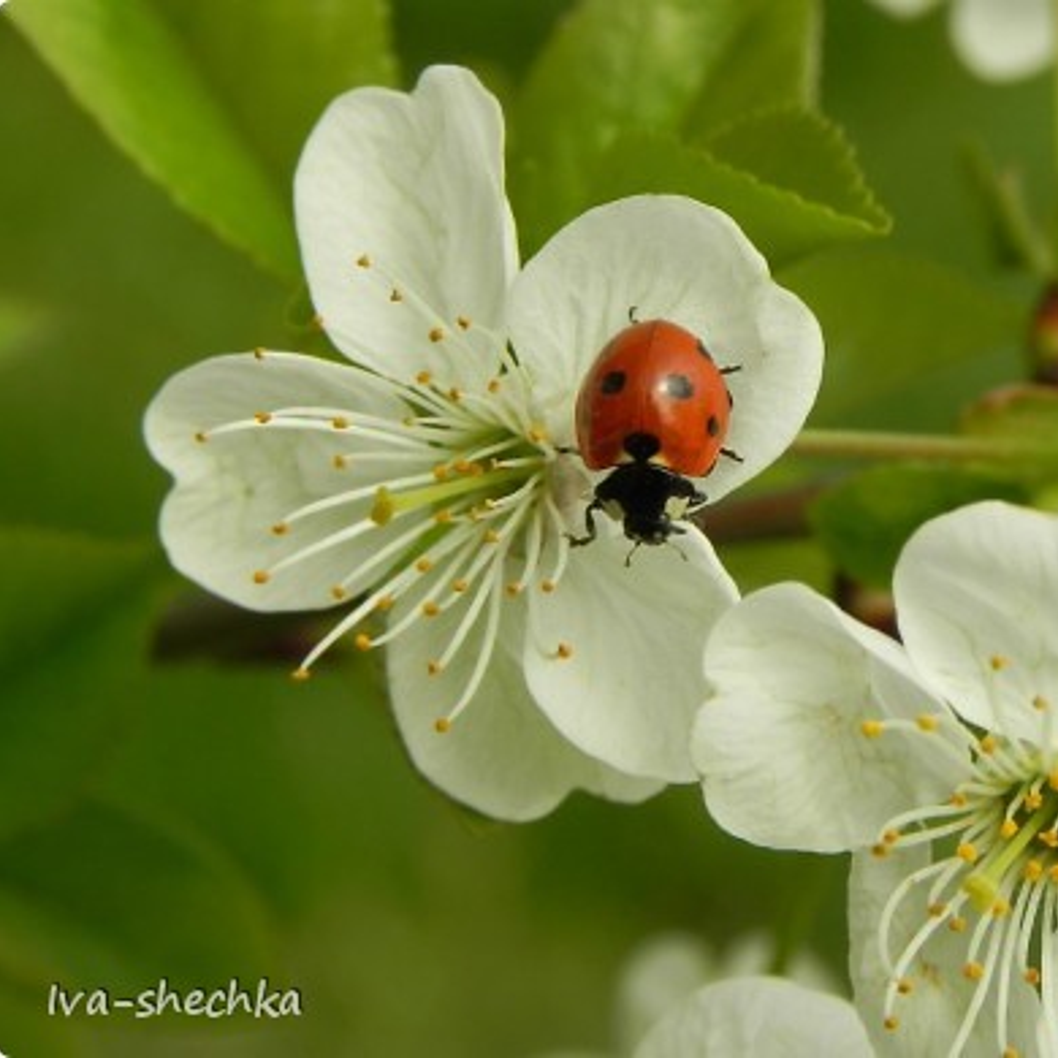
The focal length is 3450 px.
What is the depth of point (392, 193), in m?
0.121
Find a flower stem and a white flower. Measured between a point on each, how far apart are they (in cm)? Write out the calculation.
Flower stem: pixel (904, 446), depth ≈ 12.4 cm
White flower: pixel (478, 454), depth ≈ 12.3 cm
Difference across the image ≈ 1.5 cm
Depth difference = 12.4 − 12.3 = 0.1 cm
Distance = √(difference across the image² + depth difference²) = √(1.5² + 0.1²) = 1.5 cm
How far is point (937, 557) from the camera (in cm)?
11.4
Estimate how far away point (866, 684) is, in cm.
11.6
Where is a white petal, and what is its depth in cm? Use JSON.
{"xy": [410, 226], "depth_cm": 12.2}
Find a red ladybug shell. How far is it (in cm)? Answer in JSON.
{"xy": [655, 402], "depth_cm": 11.3}
